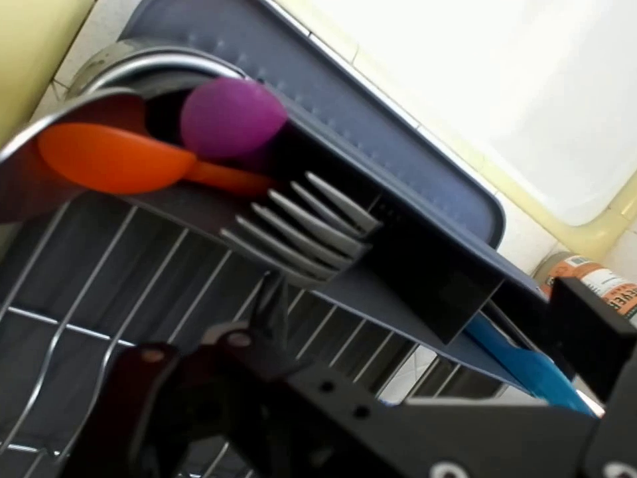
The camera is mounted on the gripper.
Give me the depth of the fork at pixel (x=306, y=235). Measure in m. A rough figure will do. About 0.18 metres from the camera.
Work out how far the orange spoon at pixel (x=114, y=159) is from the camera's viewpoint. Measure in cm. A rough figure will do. The camera is 13 centimetres from the orange spoon at pixel (x=114, y=159).
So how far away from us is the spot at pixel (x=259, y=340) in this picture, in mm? Around 115 millimetres.
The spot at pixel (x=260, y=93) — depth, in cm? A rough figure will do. Close to 14 centimetres.
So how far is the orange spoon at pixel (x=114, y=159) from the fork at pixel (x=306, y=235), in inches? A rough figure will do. roughly 3 inches
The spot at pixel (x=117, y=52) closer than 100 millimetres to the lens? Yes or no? no
